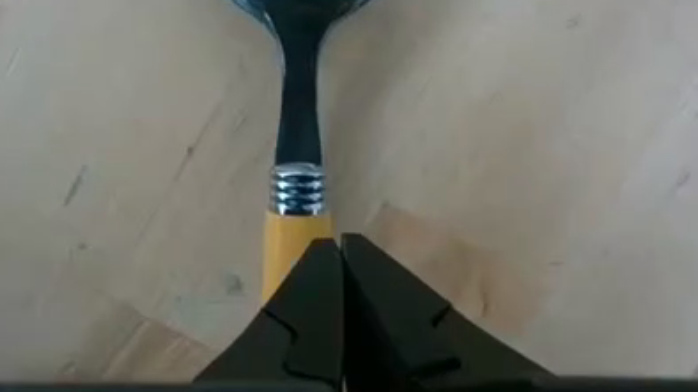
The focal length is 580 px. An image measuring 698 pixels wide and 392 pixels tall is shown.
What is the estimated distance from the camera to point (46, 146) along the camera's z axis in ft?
0.363

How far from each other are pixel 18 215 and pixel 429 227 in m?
0.087

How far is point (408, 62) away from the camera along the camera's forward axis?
11.9cm

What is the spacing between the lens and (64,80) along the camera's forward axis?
0.108 m

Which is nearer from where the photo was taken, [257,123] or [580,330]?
[257,123]

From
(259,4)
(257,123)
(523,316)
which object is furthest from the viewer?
(523,316)

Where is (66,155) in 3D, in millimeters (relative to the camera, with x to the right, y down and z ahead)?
(-58, -8, 112)

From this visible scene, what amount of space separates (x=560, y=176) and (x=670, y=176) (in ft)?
0.082

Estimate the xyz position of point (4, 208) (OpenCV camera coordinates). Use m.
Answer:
(-0.072, 0.003, 0.112)

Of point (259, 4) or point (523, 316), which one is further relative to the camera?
point (523, 316)

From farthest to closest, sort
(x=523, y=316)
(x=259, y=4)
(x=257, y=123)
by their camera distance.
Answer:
1. (x=523, y=316)
2. (x=257, y=123)
3. (x=259, y=4)

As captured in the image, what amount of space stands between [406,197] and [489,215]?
19 mm

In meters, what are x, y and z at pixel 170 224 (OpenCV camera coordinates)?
(-0.038, 0.006, 0.119)

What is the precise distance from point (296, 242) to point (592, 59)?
0.242ft

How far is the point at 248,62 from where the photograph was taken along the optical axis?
0.373 feet

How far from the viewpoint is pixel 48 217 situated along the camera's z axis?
0.114m

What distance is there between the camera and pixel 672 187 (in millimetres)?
135

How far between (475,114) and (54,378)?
10.8 cm

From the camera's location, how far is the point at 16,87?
0.351 ft

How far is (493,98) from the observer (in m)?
0.124

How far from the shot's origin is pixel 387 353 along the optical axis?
7.1cm

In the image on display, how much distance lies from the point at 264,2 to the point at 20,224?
2.73 inches
